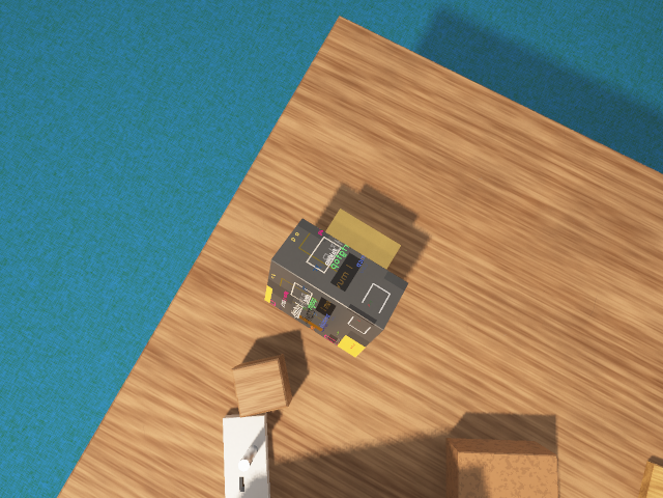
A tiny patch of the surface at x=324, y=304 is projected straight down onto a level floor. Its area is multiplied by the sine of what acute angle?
About 22°
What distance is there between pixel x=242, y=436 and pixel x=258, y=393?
About 51 mm
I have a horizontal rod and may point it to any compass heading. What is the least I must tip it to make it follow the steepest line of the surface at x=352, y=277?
About 22°
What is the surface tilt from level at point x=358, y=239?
About 0°
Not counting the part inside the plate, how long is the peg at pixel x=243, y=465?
About 39 mm
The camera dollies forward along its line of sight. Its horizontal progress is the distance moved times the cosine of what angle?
About 82°
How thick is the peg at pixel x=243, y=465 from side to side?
About 9 mm
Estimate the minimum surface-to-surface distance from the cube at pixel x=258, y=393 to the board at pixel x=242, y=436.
About 5 mm
